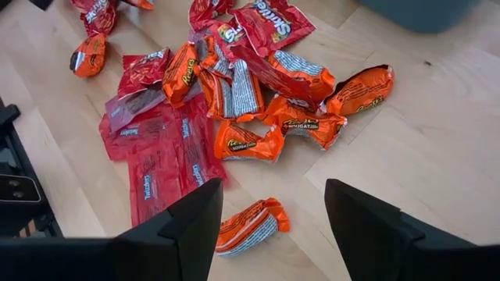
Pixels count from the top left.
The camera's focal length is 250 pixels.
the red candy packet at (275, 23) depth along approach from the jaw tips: 203 mm.
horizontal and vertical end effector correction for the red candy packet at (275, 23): 15 mm right; 79 mm up.
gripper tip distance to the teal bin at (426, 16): 215 mm.
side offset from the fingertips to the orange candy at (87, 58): 230 mm left.
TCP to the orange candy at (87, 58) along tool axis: 258 mm.
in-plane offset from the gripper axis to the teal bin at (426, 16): 139 mm right; 81 mm up.
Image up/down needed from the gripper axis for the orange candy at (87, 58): Up.
